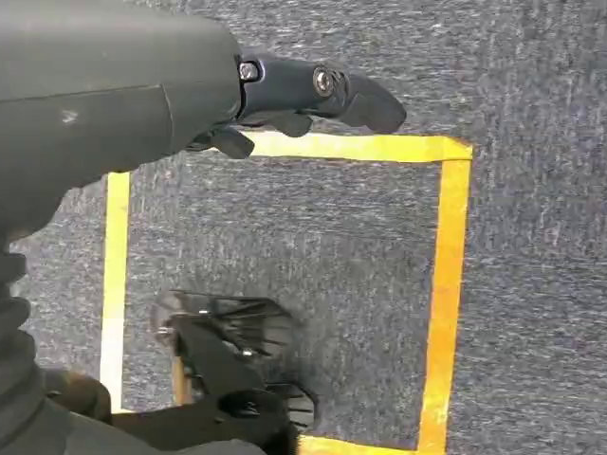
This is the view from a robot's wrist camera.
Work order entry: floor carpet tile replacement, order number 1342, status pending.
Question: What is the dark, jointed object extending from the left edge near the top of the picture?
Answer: A robotic hand

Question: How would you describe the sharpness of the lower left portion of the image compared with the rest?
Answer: The lower left portion appears somewhat blurred, while the rest is reasonably clear.

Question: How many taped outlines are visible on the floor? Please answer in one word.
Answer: One

Question: From this vantage point, how far off is the yellow floor marking located at x=450, y=283?
Answer: about 37.1 cm

Question: The spot at x=313, y=181 from the yellow floor marking located at x=450, y=283, distance?
Answer: about 16.0 cm

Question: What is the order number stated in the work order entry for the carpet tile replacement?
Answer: Order number 1342

Question: Please identify which of the spot at x=201, y=257 and the spot at x=444, y=237 is nearest the camera.
Answer: the spot at x=444, y=237

